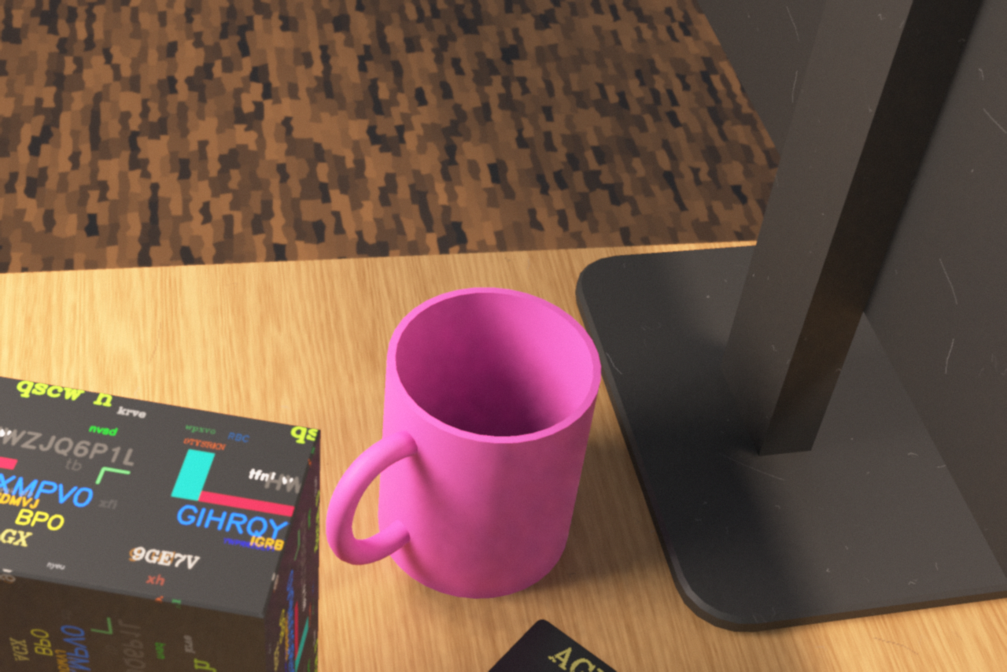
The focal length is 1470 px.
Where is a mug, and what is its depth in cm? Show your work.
Location: (467, 482)
Edges: (428, 586), (520, 292)
Size in the image = √((520 - 428)² + (586 - 292)²) = 308 px
Actual size ≈ 12.5 cm
Distance = focal length · actual size / size in the image = 1470 · 12.5 / 308 = 59.7 cm
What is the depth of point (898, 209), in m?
0.558
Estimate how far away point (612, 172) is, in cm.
224.8
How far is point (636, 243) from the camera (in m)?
2.137
